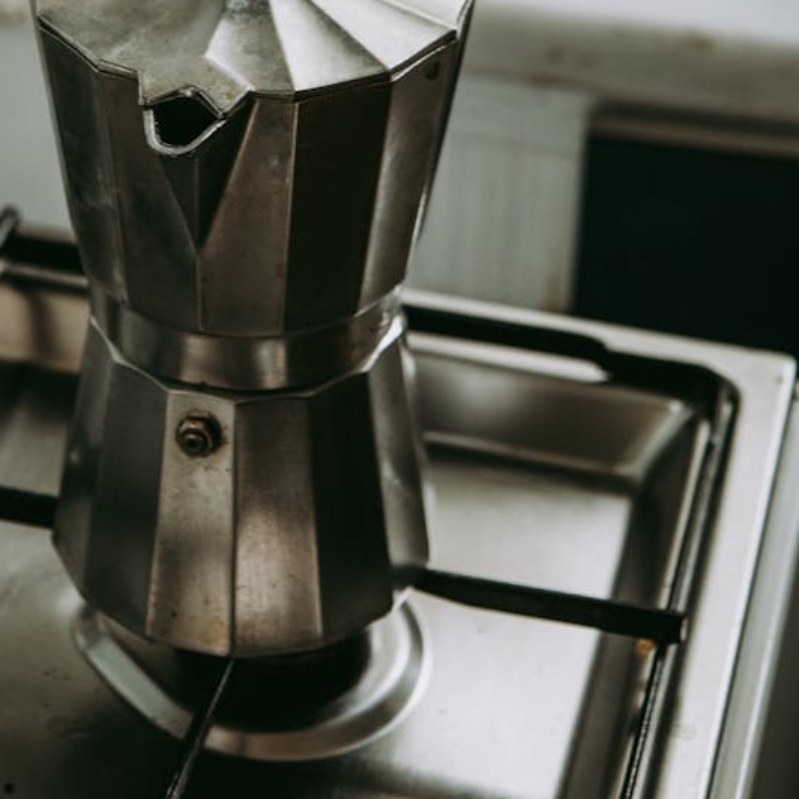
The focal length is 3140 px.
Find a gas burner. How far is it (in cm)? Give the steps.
Pixel: (271, 688)
Opposite edges: (95, 669), (419, 691)
Span in pixels = √((419 - 95)² + (691 - 669)²) = 325 px
Real span ≈ 8.9 cm
Distance = focal length · real span / span in pixels = 3140 · 8.9 / 325 = 86.0 cm
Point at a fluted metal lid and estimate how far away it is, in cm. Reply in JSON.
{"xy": [247, 11], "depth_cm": 75.5}
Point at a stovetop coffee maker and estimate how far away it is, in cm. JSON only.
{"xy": [251, 232], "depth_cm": 76.2}
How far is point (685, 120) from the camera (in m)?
1.166
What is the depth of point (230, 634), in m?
0.821
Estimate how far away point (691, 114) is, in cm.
116.3
